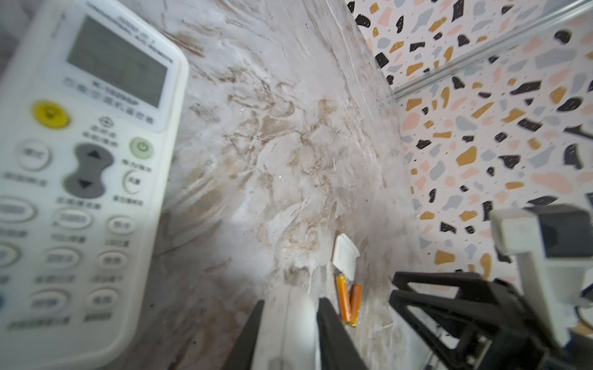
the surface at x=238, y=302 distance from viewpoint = 13.1 centimeters
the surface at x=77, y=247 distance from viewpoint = 6.7 centimeters
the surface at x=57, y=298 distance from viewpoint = 6.2 centimeters
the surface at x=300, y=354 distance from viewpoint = 6.7 centimeters
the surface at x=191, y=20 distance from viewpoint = 14.2 centimeters
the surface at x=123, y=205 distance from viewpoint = 7.8 centimeters
